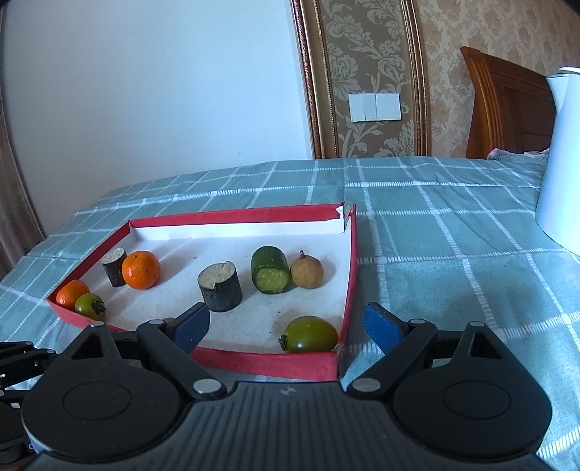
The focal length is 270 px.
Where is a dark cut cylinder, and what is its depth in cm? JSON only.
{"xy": [218, 282], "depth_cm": 20.9}
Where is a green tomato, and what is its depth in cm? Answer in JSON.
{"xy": [89, 304], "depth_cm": 20.7}
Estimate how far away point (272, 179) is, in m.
0.51
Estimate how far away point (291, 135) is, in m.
0.83
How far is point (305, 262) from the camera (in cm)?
22.5
